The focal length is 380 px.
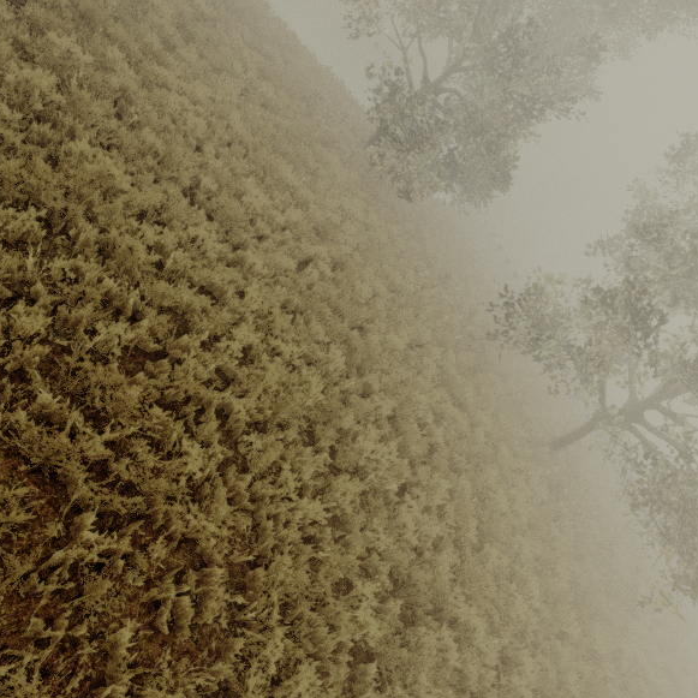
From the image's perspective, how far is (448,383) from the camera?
11334 millimetres

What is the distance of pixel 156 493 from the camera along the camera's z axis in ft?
13.8

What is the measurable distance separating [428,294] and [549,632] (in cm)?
960

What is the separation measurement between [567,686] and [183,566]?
8250 millimetres

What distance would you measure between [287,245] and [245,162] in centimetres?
259

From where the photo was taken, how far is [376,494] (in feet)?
22.9

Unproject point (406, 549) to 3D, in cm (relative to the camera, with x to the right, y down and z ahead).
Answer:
(101, 347, 678)

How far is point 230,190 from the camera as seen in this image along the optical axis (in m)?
7.91

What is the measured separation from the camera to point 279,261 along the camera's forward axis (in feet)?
25.3

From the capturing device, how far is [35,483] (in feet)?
12.3

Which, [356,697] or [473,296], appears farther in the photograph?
[473,296]

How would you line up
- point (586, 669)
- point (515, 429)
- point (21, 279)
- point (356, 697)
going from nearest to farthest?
1. point (21, 279)
2. point (356, 697)
3. point (586, 669)
4. point (515, 429)

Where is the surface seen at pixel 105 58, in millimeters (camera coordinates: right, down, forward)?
(-4643, -5558, 7266)

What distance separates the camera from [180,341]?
536cm

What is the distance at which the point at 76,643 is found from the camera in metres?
3.42

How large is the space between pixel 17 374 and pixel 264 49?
16111 mm

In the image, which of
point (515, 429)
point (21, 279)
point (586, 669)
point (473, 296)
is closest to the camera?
point (21, 279)

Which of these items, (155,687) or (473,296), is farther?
(473,296)

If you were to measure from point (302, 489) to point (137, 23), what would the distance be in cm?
1053

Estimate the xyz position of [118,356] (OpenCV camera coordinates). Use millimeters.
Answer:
(-2883, 81, 4910)

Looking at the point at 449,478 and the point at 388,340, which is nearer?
the point at 449,478

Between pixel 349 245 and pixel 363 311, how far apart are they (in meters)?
3.33
